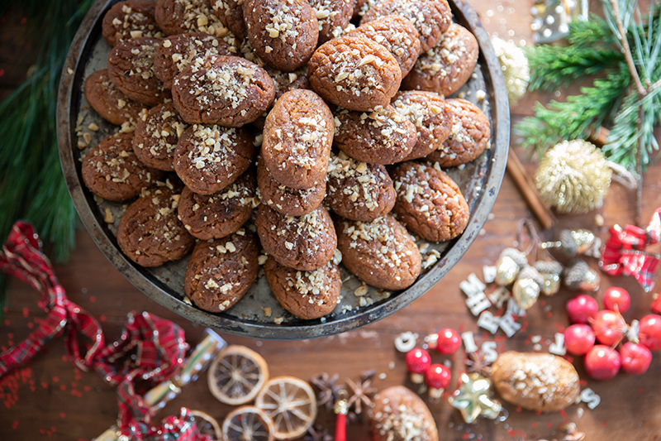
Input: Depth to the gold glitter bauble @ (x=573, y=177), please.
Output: Roughly 19.8 inches.
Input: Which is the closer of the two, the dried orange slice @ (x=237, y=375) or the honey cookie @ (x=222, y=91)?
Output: The honey cookie.
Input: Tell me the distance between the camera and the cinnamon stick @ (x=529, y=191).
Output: Roughly 21.4 inches.
